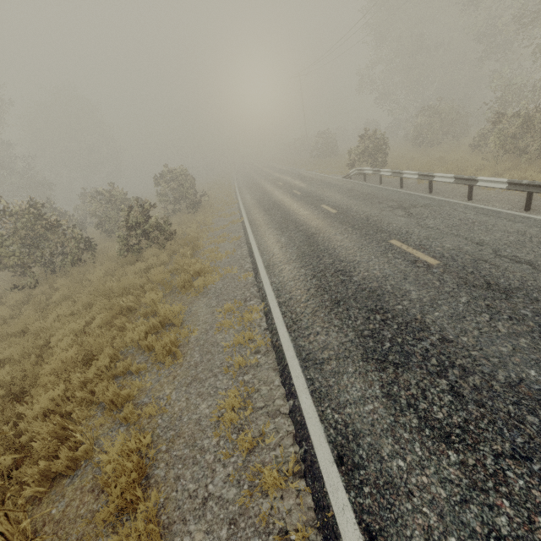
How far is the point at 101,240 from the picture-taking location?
53.9 feet

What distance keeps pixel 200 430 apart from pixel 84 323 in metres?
5.11

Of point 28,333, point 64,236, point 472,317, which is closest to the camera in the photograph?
point 472,317

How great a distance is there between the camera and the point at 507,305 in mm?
4266

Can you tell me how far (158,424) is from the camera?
4.07 metres

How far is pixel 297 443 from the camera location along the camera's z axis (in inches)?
130

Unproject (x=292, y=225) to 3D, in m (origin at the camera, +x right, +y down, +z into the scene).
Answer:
(0.88, -1.84, 11.02)

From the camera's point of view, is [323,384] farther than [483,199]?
No

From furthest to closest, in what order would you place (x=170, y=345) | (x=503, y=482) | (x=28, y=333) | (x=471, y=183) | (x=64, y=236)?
(x=64, y=236) > (x=471, y=183) > (x=28, y=333) > (x=170, y=345) > (x=503, y=482)

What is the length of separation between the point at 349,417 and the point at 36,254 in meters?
14.6

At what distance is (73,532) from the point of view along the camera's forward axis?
296cm

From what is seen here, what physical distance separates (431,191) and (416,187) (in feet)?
5.66

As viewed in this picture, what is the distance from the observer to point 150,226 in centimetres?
1194

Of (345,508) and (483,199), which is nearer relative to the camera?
(345,508)

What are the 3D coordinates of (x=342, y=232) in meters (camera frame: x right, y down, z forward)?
(2.36, -1.23, 8.84)

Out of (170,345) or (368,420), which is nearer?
(368,420)

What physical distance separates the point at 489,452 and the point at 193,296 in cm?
679

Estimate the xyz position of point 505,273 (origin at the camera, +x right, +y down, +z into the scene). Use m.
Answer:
(4.36, 0.05, 5.03)

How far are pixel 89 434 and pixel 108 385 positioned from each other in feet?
3.33

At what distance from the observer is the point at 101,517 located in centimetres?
274

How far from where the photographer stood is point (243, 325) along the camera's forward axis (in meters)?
5.87

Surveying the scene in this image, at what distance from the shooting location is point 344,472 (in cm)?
281

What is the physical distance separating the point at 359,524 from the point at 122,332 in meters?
5.89
